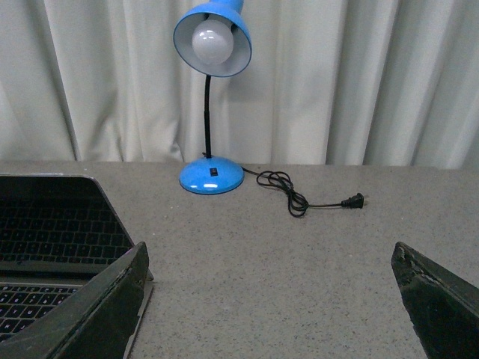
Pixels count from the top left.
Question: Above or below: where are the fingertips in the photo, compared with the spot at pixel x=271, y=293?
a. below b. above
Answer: b.

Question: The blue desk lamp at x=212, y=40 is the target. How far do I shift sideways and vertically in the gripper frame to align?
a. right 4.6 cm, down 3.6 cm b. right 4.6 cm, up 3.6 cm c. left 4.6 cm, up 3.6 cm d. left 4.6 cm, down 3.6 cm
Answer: c.

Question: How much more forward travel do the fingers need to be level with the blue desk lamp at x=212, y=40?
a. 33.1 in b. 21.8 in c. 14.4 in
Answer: c.

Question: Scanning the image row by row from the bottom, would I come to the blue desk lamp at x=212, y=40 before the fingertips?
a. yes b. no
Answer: b.

